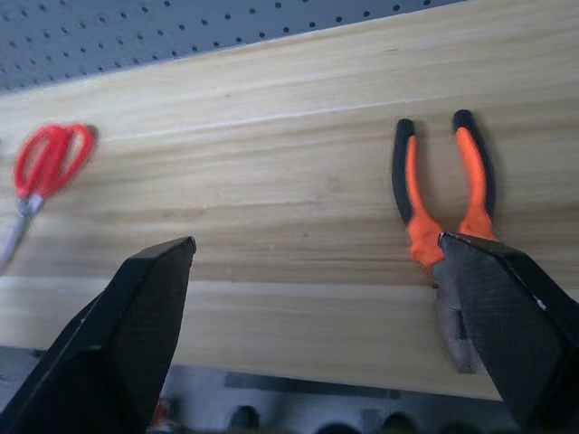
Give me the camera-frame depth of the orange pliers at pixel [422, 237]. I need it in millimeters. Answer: 188 mm
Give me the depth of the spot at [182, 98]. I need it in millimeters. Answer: 329 mm
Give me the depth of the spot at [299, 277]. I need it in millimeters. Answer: 221 mm
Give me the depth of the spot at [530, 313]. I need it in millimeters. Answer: 65 mm
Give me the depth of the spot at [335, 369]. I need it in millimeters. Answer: 193 mm
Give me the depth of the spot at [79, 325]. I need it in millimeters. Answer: 62 mm
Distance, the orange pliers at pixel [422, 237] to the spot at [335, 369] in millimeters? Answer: 86 mm
